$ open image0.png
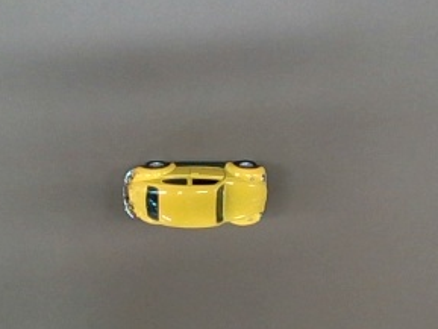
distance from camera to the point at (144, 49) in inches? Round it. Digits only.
17
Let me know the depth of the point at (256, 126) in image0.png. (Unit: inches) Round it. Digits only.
18
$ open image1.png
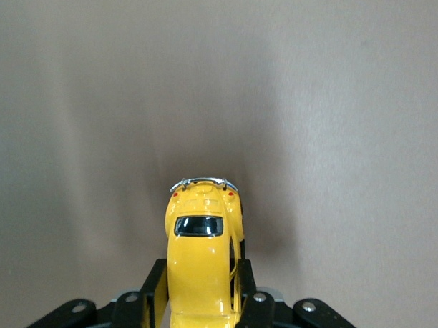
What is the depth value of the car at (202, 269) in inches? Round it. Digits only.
5
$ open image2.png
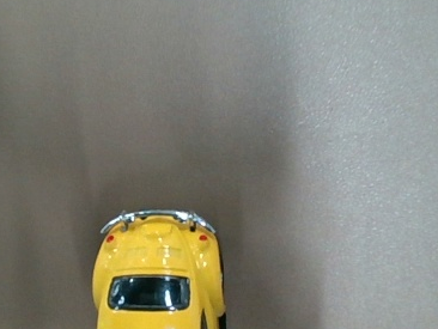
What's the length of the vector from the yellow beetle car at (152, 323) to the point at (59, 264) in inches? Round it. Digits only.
2
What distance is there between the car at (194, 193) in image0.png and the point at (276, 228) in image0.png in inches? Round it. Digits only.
4
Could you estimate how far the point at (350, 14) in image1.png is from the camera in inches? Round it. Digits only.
6
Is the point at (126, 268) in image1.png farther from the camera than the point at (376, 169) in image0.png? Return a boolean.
False
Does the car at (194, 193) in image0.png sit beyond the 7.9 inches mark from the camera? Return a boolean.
True
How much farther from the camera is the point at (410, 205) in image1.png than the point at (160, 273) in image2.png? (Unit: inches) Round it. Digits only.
1
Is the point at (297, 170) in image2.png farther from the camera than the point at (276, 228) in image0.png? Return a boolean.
False
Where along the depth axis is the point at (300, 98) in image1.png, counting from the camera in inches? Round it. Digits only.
7
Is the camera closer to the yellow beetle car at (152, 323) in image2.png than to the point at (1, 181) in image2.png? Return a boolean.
True
